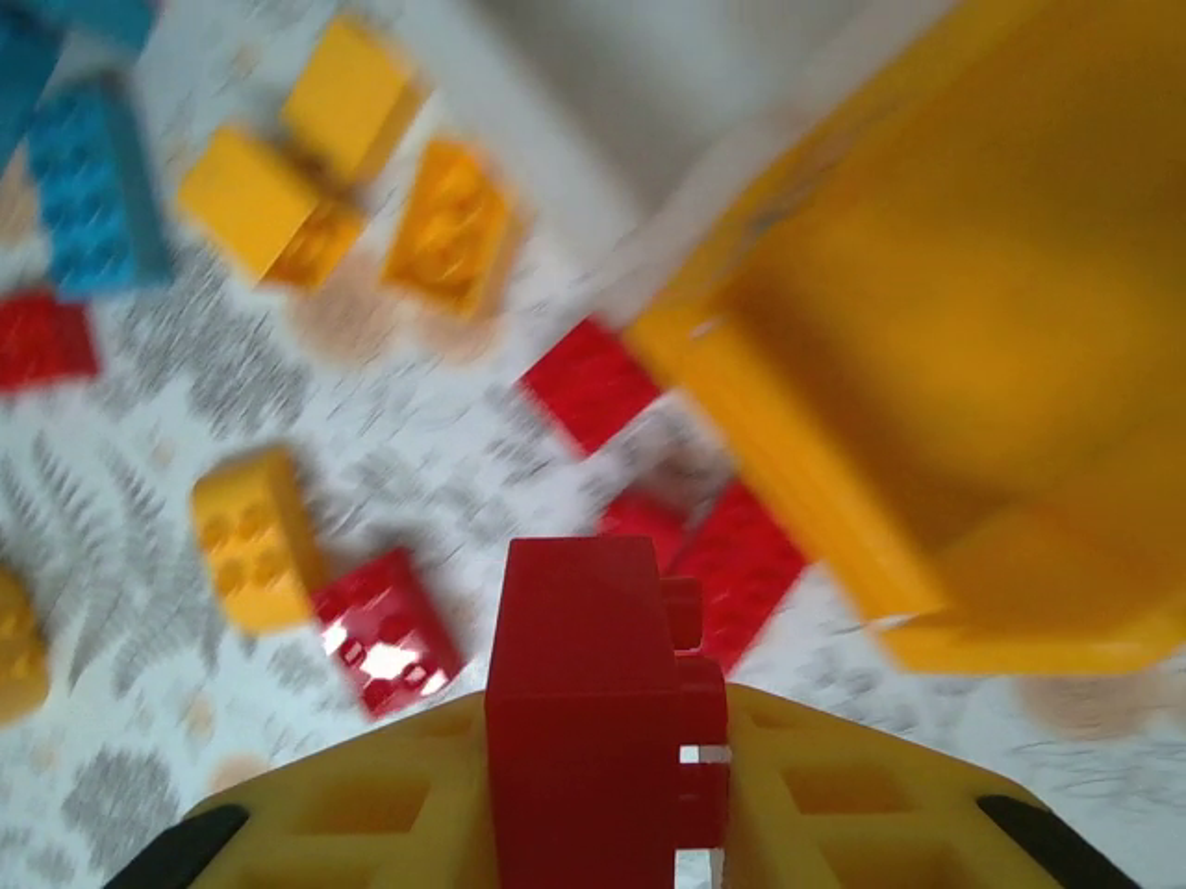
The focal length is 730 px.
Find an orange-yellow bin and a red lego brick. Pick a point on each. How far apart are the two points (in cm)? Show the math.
Orange-yellow bin: at (927, 352), depth ≈ 20.8 cm
Red lego brick: at (584, 704), depth ≈ 7.2 cm
Gap across the image ≈ 11.0 cm
Depth gap = 20.8 − 7.2 = 13.6 cm
Distance = √(gap across the image² + depth gap²) = √(11.0² + 13.6²) = 17.5 cm
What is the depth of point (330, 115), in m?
0.222
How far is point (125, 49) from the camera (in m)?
0.243
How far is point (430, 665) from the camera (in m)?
0.239
